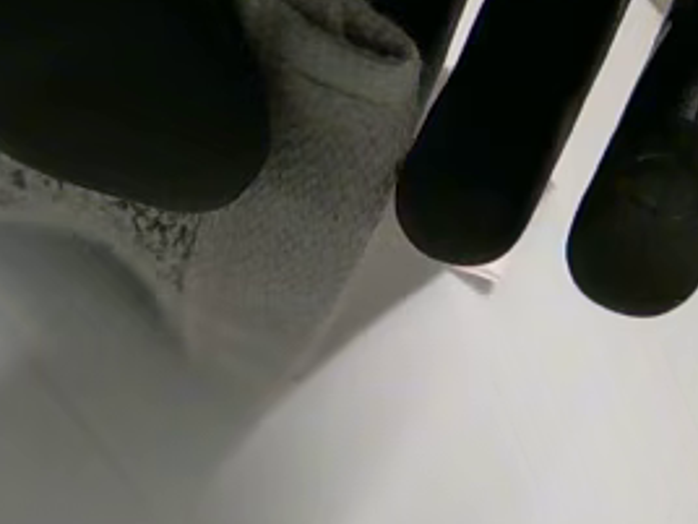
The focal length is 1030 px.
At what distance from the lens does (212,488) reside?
0.26 metres

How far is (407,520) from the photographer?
0.969 ft

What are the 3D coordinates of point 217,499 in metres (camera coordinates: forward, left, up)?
(0.257, 0.033, -0.060)

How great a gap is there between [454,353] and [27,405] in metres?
0.16

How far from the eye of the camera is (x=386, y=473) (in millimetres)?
299

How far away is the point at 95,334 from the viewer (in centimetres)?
26.0

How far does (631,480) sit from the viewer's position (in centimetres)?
37.4

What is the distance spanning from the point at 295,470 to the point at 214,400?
30 mm

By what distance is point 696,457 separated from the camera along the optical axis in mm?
410

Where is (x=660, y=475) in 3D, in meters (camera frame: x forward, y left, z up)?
(0.388, -0.117, -0.080)

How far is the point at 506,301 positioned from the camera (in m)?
0.38

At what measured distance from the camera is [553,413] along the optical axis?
1.198 ft

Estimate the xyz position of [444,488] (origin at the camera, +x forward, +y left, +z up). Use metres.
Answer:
(0.311, -0.029, -0.069)

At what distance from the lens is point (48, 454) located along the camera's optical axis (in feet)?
0.77
